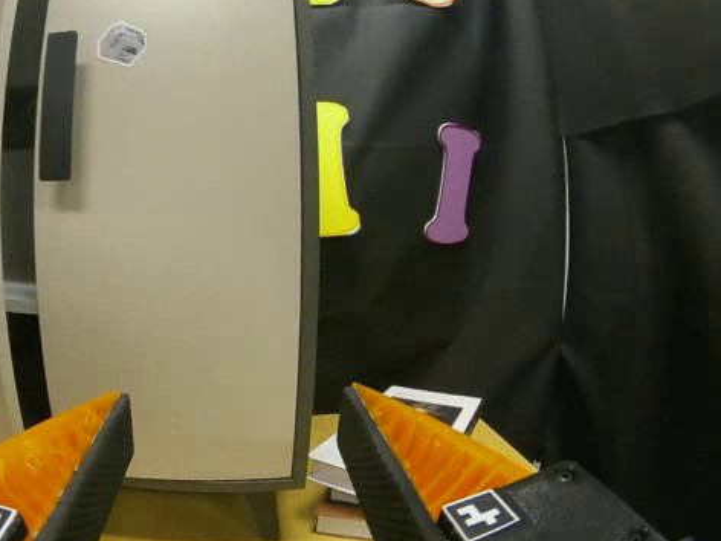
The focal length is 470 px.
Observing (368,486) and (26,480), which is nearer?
(26,480)

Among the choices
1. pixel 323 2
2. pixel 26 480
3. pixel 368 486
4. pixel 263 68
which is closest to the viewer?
pixel 26 480

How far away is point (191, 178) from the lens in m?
0.310

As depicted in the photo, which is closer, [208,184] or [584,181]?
[208,184]

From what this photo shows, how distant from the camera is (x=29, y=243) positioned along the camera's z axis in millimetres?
282

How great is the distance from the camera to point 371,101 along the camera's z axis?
81.4cm

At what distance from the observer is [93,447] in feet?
0.332

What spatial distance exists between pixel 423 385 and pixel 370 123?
624 millimetres

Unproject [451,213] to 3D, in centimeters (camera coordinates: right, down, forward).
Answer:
(18.9, -12.5, 91.9)

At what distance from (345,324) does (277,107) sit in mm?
628

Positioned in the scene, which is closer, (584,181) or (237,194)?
(237,194)

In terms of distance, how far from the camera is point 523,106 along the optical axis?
36.28 inches

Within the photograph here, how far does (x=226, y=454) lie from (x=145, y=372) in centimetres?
11.5

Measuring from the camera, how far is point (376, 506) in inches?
4.40

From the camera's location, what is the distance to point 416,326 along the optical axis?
94.6cm

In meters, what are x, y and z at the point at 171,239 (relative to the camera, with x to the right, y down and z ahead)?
(-0.135, -0.025, 0.314)

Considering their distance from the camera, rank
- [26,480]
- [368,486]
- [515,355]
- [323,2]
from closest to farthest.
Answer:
[26,480] < [368,486] < [323,2] < [515,355]

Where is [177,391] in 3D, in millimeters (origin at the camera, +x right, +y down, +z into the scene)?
(-139, 113, 338)

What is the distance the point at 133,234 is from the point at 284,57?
0.628 feet

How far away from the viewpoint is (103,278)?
0.303m

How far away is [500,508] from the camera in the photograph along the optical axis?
0.270 feet

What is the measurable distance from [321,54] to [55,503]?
2.851ft

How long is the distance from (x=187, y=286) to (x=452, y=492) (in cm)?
27.6
